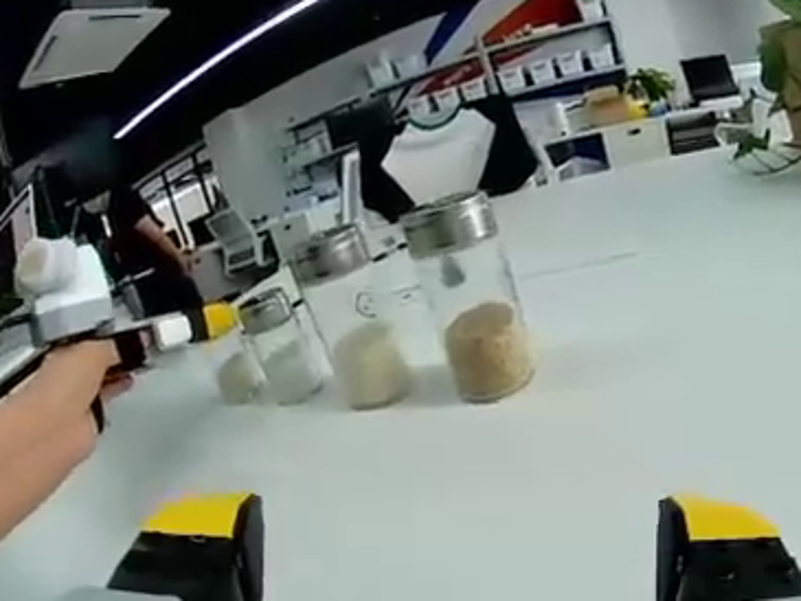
(1) the seasoning bottle at pixel (x=453, y=231) how wide
[inches] A rough figure will do.
Solution: 2 inches
(2) The seasoning bottle at pixel (x=453, y=231) and the metal cap at pixel (x=262, y=312): which is further from the camera?
Solution: the metal cap
(3) real length of the seasoning bottle at pixel (x=453, y=231)? [inches] A rough figure will do.
Solution: 5 inches
